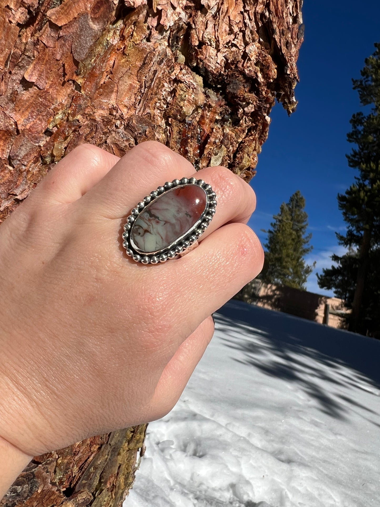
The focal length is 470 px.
Looking at the silver ring, how wide is it?
A: 2.4cm B: 1.1cm C: 11.4cm D: 5.2cm

A

Grasp planning: width of the silver bezel setting?
A: 1.1cm B: 2.3cm C: 0.5cm

B

length the silver ring please
A: 1.0cm B: 2.4cm C: 1.6cm D: 3.7cm

D

what length is the oval gemstone
A: 3.0cm B: 1.5cm

A

open gripper how much for the oval gemstone? I need it in centimeters.

1.5cm

I want to know how far the silver bezel setting is from the camera.
A: 10.7cm B: 7.1cm C: 16.0cm

C

Give me the range from the camera to the oval gemstone.
A: 16.3cm B: 8.4cm

A

How much length does the silver bezel setting have?
A: 3.6cm B: 1.8cm C: 0.9cm D: 7.4cm

A

